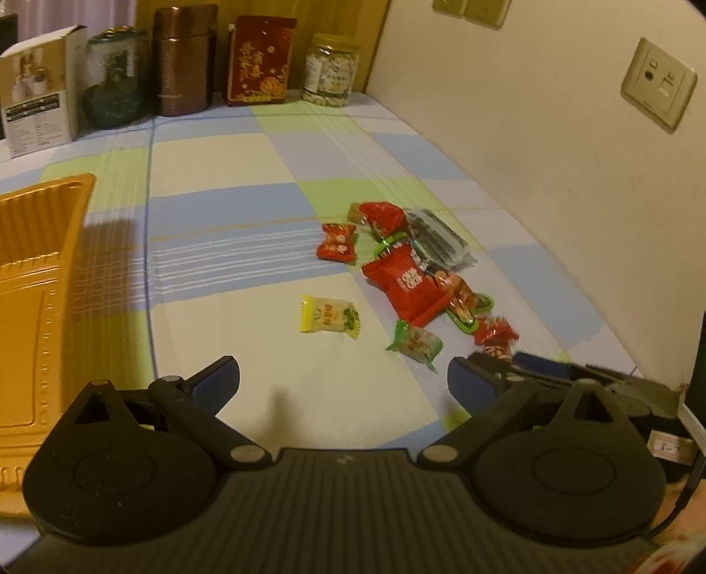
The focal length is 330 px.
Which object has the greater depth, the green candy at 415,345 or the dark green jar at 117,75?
The dark green jar, I'd say.
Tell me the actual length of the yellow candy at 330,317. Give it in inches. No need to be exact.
Estimated 2 in.
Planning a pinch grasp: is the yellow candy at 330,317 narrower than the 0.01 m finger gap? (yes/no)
no
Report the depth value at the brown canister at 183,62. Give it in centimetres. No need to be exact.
39 cm, roughly.
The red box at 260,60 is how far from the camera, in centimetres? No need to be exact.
The camera is 45 cm from the red box at 260,60.
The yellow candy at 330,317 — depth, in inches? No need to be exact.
Close to 9 in.
